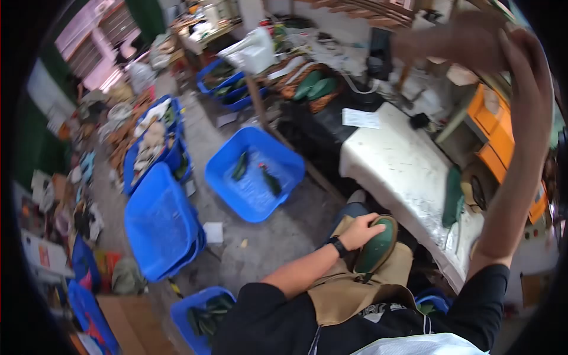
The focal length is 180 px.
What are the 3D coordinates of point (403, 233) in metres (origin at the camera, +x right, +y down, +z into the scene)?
(0.460, 0.252, 0.622)

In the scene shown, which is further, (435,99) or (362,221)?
(435,99)

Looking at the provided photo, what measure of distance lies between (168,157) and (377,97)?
3.849 ft

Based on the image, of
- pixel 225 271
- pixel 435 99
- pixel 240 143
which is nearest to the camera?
pixel 435 99

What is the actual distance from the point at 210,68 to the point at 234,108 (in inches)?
21.57

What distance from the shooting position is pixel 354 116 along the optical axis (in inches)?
22.73

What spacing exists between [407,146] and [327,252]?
0.429m

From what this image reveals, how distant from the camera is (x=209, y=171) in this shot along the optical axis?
4.182 ft

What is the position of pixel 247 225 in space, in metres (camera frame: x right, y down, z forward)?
(-0.302, 0.355, 1.170)

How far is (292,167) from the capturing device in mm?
1191

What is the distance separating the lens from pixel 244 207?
45.92 inches

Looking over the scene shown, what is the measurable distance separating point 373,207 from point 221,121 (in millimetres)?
1332

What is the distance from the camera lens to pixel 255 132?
128.1 centimetres

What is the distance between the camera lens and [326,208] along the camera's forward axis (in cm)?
113.3

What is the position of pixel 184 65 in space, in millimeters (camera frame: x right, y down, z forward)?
(-1277, -1277, 1596)

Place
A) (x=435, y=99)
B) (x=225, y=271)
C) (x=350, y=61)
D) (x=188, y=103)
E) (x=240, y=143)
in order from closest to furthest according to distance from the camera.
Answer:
1. (x=435, y=99)
2. (x=350, y=61)
3. (x=225, y=271)
4. (x=240, y=143)
5. (x=188, y=103)

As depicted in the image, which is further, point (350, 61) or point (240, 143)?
point (240, 143)

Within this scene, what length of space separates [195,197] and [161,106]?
37.54 inches

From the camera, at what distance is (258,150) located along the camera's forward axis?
1307 mm

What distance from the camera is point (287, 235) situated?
112.9 cm

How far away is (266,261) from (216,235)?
40.0cm

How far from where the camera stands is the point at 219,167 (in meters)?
1.276

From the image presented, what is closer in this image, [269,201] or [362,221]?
[362,221]
